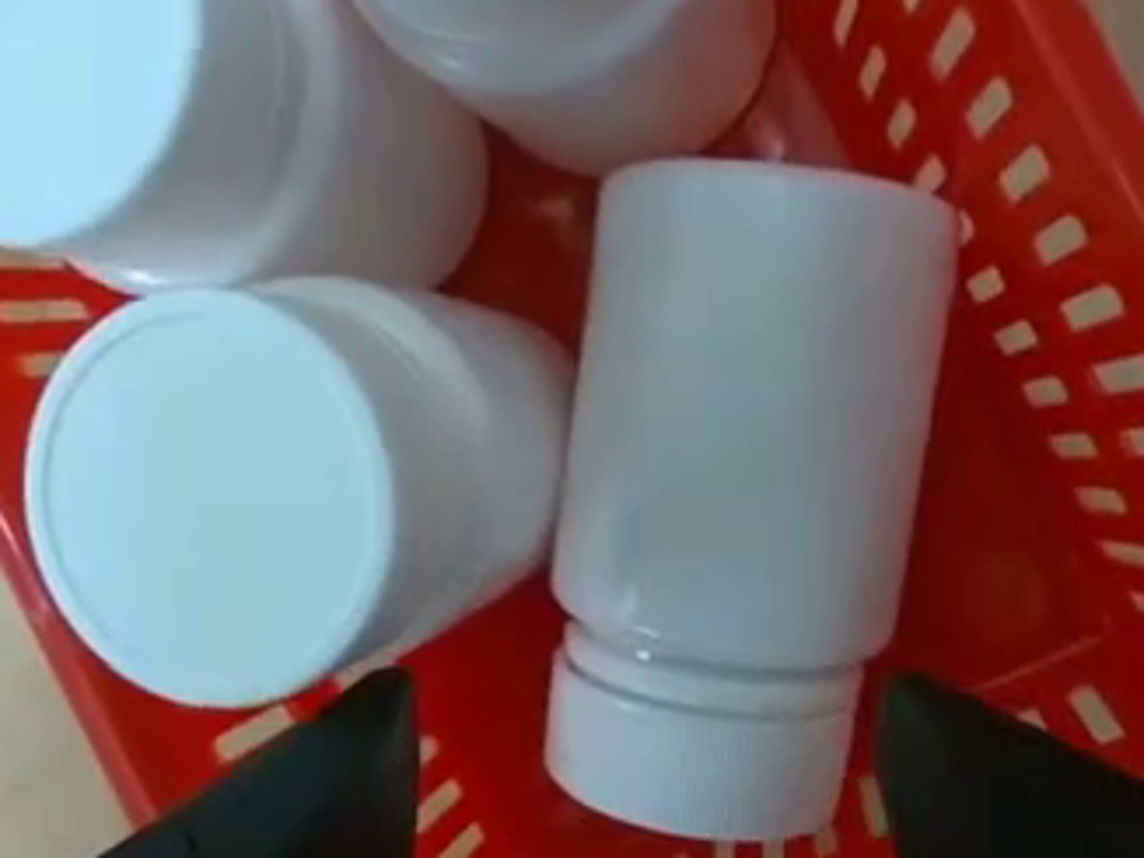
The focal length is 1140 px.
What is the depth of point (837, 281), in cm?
11.1
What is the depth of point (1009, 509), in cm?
15.1
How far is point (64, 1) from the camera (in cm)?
9.3
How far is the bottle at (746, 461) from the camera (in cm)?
11.7
